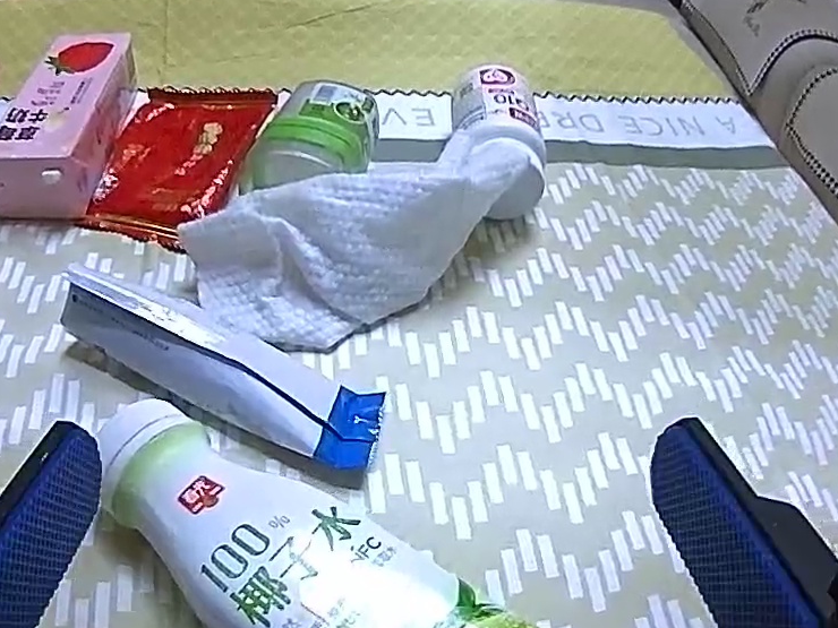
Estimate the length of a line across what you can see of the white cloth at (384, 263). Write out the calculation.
True size ≈ 6.2 cm
Edges: (353, 173), (401, 312)
Size in the image = √((401 - 353)² + (312 - 173)²) = 147 px
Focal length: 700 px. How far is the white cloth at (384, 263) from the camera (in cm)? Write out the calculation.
Distance = focal length × true size / size in the image = 700 × 6.2 / 147 = 29.5 cm
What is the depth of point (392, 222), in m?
0.28
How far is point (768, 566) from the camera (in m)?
0.07
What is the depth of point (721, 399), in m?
0.27
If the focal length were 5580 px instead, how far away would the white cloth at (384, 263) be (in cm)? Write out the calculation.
Distance = focal length × true size / size in the image = 5580 × 6.2 / 147 = 235.3 cm
